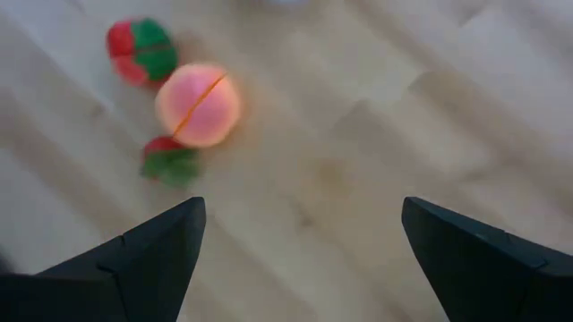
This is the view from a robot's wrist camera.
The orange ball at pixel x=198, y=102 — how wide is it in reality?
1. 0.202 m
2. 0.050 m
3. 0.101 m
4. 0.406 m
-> 2. 0.050 m
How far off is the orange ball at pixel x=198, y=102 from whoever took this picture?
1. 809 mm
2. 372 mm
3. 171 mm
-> 3. 171 mm
